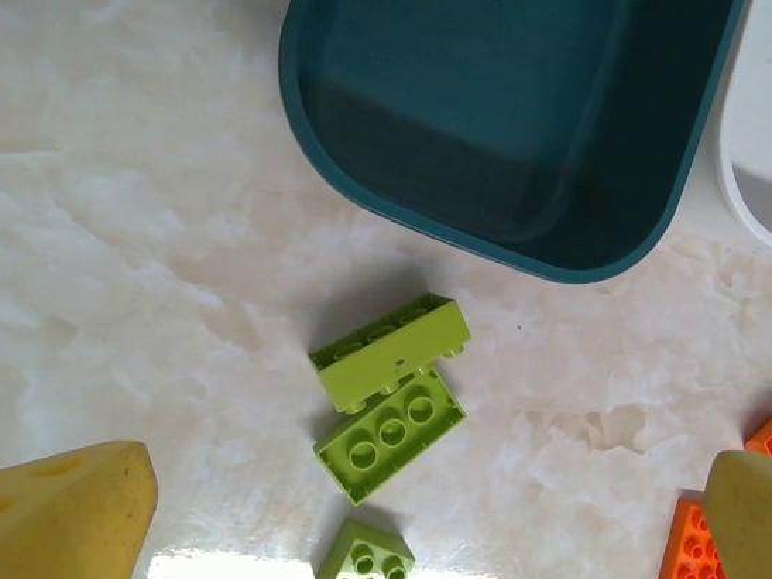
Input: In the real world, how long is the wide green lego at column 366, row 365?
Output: ~6 cm
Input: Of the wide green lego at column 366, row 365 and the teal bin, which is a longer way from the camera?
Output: the teal bin
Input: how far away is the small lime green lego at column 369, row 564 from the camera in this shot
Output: ~24 cm
